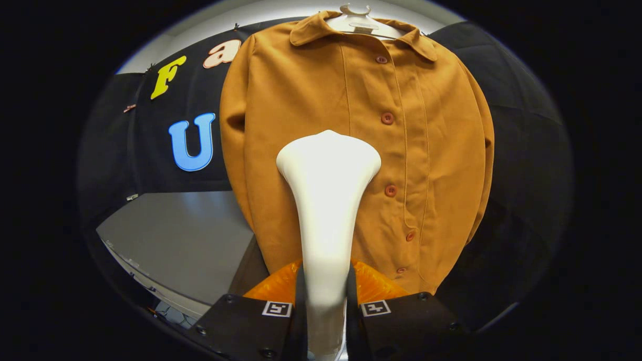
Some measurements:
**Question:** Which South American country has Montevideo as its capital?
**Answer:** Uruguay

**Question:** Quick one: the brown button-up shirt near column 313, row 96 or point column 455, row 241, which is farther out from the camera?
**Answer:** That's point column 455, row 241.

**Question:** What is the depth value of point column 198, row 271?
**Answer:** That's 0.125 meters.

**Question:** I want to know how far point column 234, row 92 is from the camera.
**Answer:** Roughly 0.174 meters from the viewpoint.

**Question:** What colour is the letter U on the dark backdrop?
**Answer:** Blue

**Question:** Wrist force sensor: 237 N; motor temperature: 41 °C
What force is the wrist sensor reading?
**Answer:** 237 N

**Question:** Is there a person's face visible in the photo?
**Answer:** No, there is no face in view.

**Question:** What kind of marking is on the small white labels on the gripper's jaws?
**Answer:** Black square marker patterns

